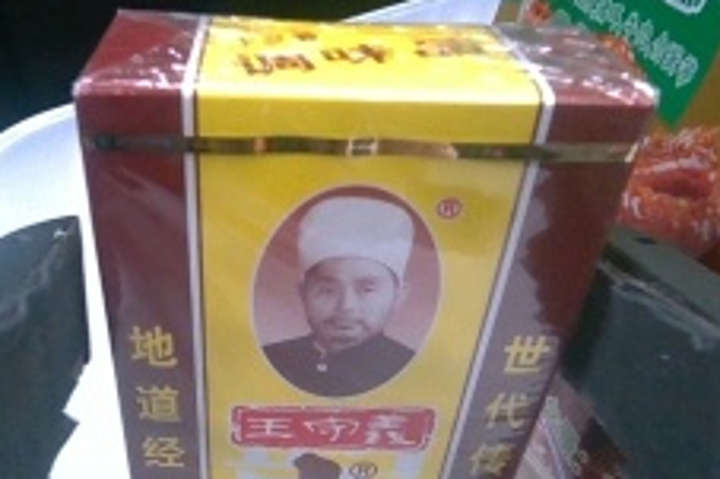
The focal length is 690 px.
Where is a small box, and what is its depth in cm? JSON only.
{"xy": [360, 176], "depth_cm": 6.4}
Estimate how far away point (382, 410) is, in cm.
8.2
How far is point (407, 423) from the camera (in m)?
0.084
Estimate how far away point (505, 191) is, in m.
0.065
